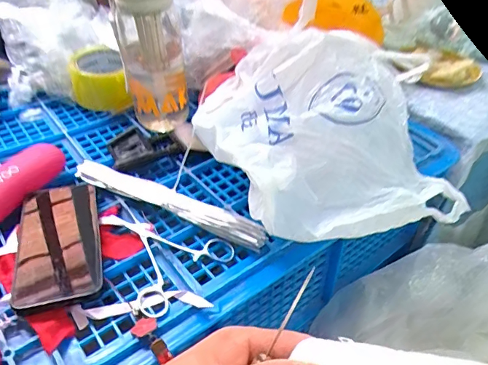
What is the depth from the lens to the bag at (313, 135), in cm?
48.1
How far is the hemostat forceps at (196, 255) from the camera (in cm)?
45.8
